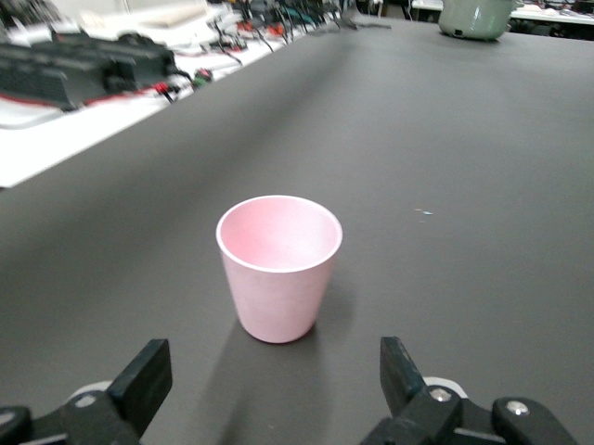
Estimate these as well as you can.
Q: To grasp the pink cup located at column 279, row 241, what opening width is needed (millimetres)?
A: about 67 millimetres
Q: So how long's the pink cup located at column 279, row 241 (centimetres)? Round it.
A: about 10 centimetres
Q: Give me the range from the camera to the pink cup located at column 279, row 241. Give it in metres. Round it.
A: about 0.26 metres
